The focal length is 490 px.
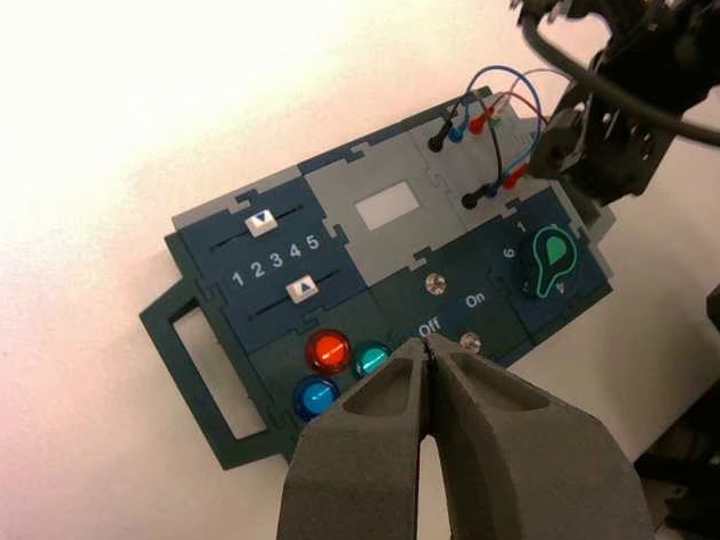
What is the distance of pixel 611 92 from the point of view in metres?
0.278

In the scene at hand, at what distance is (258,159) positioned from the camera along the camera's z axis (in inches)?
18.61

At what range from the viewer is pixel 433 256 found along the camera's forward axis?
0.395 m

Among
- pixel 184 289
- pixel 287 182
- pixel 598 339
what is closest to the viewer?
pixel 184 289

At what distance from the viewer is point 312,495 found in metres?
0.070

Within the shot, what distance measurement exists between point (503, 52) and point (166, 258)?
0.442 meters

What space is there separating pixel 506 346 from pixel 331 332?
145 millimetres

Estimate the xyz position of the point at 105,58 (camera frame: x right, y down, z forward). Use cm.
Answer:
(-23.1, -19.3, 46.1)

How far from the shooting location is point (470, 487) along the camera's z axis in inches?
4.05

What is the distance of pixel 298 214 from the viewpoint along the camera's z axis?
37.7cm

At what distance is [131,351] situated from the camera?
1.341 feet

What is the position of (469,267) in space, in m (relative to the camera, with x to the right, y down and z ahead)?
(0.090, -0.002, 0.400)

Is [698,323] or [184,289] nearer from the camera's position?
[184,289]

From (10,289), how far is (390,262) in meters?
0.297

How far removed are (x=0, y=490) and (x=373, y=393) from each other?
39.9cm

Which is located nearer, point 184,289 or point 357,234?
point 184,289

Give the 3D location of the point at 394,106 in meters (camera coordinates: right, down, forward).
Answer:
(0.037, -0.174, 0.522)

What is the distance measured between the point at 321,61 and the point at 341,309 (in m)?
0.288

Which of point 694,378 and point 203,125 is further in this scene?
point 694,378

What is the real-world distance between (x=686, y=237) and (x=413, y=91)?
1.244 ft

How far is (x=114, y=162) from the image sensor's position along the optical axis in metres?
0.441

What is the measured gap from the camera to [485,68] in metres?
0.561

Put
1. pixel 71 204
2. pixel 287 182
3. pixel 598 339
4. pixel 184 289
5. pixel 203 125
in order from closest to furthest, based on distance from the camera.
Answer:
pixel 184 289, pixel 287 182, pixel 71 204, pixel 203 125, pixel 598 339
